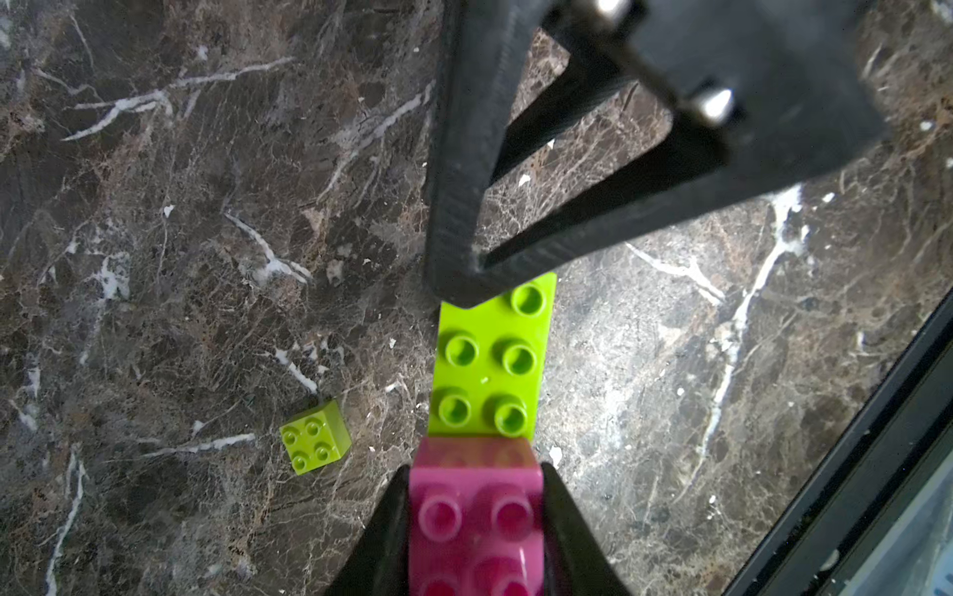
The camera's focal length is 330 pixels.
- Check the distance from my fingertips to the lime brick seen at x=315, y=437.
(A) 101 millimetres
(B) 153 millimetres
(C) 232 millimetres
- (B)
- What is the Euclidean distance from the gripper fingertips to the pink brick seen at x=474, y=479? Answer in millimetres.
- 18 millimetres
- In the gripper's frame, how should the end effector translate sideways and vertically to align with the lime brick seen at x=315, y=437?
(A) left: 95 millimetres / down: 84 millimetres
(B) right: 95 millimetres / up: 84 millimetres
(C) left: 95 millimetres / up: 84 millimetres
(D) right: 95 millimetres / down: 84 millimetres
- (A)
